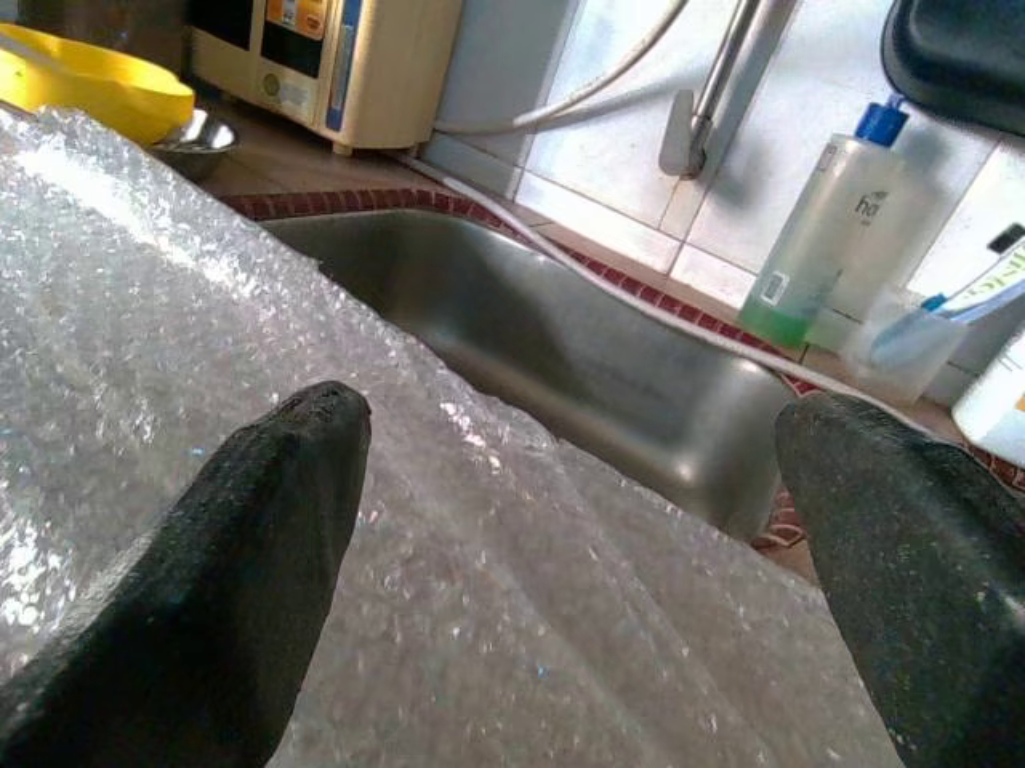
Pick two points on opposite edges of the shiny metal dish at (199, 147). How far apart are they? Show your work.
Real size ≈ 3.7 cm
Edges: (181, 129), (217, 166)
Apparent size = √((217 - 181)² + (166 - 129)²) = 52 px
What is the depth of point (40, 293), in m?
0.238
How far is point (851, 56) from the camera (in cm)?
52.0
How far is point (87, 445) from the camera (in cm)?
18.3
